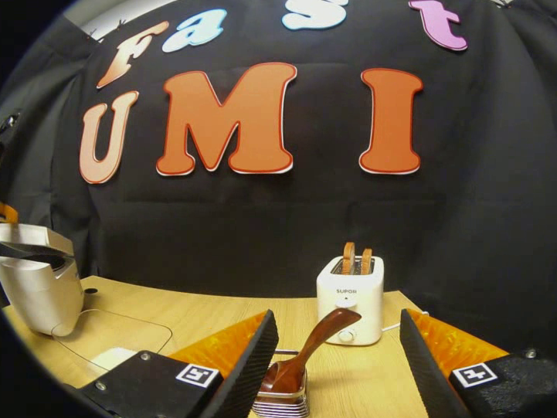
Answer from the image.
The distance between the camera and point 299,171 comes out to 0.563 metres.
Between point 323,355 and point 186,64, the distance is 0.859 metres.
In the real scene, point 299,171 and point 291,115 are separated by 0.152 metres, point to point.
